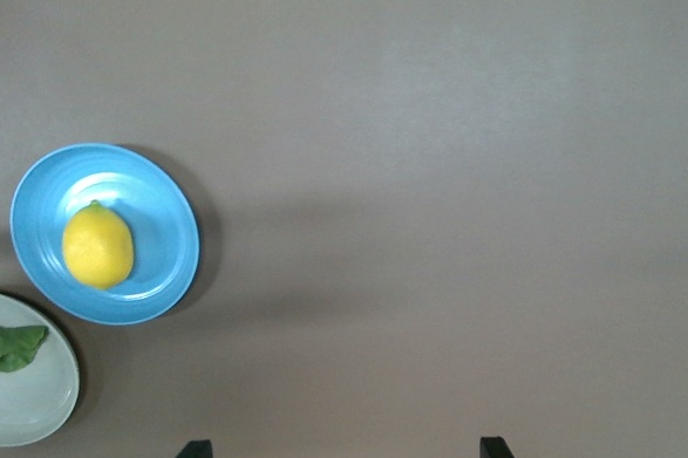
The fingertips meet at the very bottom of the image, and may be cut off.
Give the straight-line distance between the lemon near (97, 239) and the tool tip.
around 405 mm

